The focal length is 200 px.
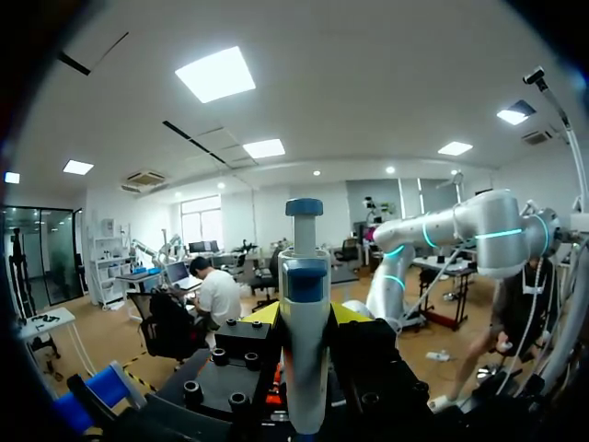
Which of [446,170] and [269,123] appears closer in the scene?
[269,123]

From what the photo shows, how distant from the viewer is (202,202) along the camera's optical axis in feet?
17.542

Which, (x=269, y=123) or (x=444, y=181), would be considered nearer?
(x=269, y=123)

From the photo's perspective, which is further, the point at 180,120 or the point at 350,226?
the point at 350,226

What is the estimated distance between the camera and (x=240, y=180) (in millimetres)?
4278

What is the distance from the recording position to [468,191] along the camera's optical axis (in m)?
4.334

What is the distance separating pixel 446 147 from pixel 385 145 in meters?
1.392

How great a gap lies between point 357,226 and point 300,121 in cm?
353.5

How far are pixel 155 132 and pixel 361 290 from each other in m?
4.231

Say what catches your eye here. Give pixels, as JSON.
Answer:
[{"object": "pipette", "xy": [304, 305]}]

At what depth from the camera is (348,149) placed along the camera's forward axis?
3361 mm

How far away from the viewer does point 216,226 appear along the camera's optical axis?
5304mm

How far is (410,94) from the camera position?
156.3 centimetres

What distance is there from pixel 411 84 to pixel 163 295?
2859mm

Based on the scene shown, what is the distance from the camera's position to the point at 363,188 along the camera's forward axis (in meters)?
5.312

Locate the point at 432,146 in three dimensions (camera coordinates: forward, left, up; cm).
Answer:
(297.7, -251.2, 164.3)

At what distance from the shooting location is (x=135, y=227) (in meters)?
3.708

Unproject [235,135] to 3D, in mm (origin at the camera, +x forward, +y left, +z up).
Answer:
(2416, 974, 1343)
